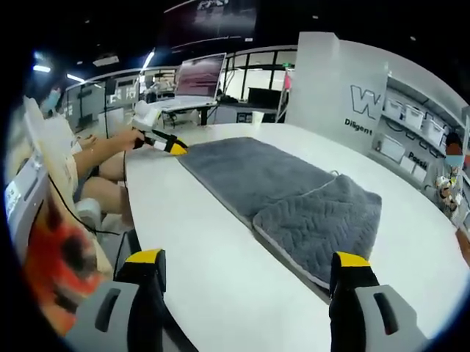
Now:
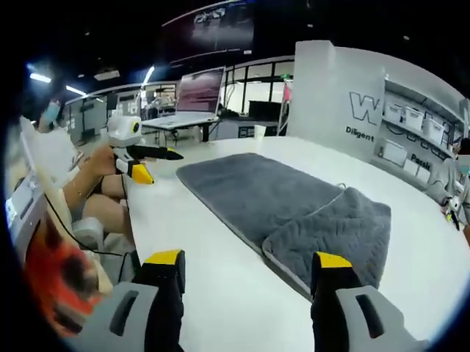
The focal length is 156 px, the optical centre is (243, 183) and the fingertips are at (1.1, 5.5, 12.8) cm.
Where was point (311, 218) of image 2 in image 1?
[301, 198]
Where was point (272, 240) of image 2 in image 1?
[263, 216]
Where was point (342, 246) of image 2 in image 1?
[330, 228]
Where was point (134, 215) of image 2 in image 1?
[133, 195]
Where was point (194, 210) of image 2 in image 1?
[190, 187]
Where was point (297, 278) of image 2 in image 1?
[284, 252]
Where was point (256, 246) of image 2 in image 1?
[247, 220]
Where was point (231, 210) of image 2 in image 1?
[225, 188]
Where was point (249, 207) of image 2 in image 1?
[242, 187]
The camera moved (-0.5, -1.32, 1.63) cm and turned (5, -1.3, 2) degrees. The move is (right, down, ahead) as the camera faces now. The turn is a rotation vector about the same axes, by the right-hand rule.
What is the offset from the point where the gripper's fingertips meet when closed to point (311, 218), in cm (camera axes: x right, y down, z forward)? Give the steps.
In image 1: (301, 198)
Lens distortion: small
Corrected for the turn = (301, 198) rotated by (-5, 1.3, -2) degrees = (307, 210)
Parallax in y = 210 − 218 = -8 px, too small to triangulate
Depth by eye ≈ 26.5 cm
Right of the camera ≈ 12.5 cm
Down from the camera ≈ 6.5 cm
Offset = (right, down, depth) − fingertips = (12.5, 6.5, 26.5) − (1.1, 5.5, 12.8) = (11.4, 1.0, 13.7) cm
Between the fingers? no
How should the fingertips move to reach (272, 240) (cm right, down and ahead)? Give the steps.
In image 1: (263, 216)
Lens distortion: too large to triangulate
Depth by eye ≈ 21.4 cm
Right of the camera ≈ 4.3 cm
Down from the camera ≈ 8.4 cm
Offset = (right, down, depth) − fingertips = (4.3, 8.4, 21.4) − (1.1, 5.5, 12.8) = (3.2, 2.9, 8.6) cm
Between the fingers? no
